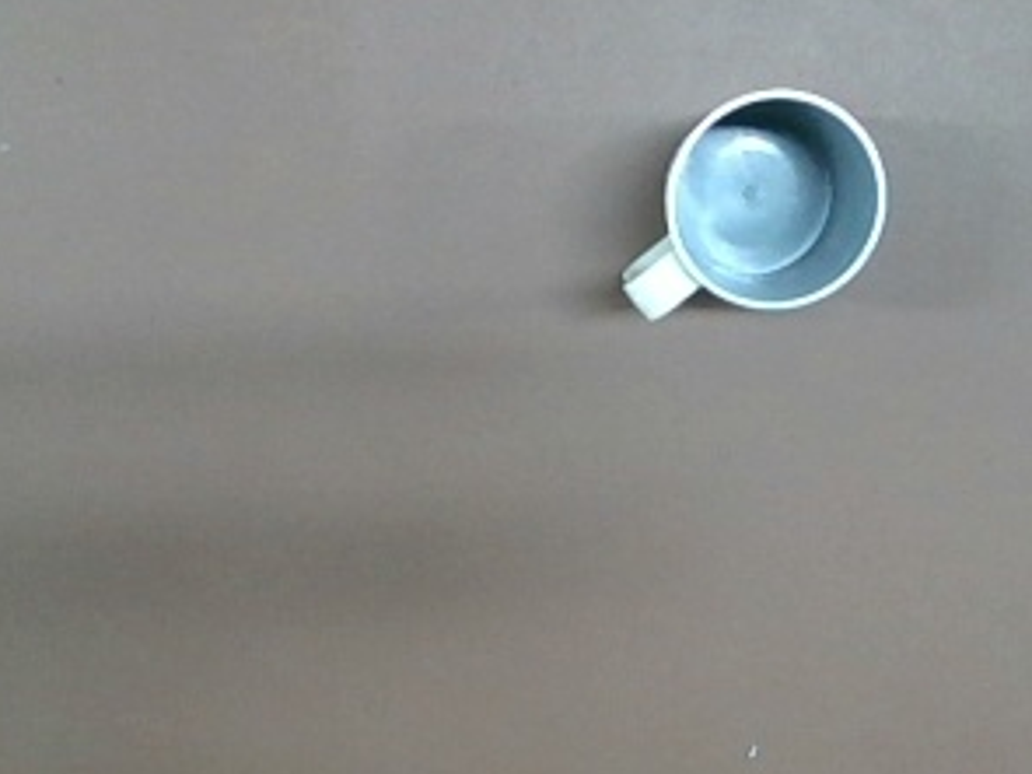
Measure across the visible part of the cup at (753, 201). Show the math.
Real size ≈ 9.8 cm
Opposite edges: (667, 208), (886, 191)
Apparent size = sqrt((886 - 667)^2 + (208 - 191)^2) = 220 px
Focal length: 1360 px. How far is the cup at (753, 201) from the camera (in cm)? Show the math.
Depth = focal length * real size / apparent size = 1360 * 9.8 / 220 = 60.6 cm
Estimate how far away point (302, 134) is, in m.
0.595
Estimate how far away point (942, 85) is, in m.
0.591
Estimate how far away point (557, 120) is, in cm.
59.5
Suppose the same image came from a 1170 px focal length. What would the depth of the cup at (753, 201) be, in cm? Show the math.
Depth = focal length * real size / apparent size = 1170 * 9.8 / 220 = 52.1 cm
